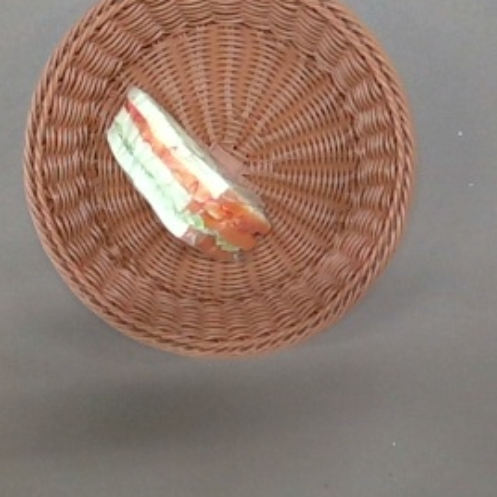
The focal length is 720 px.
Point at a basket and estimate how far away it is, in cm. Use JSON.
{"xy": [266, 69], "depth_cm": 56.2}
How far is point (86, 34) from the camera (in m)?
0.517
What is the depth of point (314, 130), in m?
0.572
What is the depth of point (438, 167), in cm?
59.1
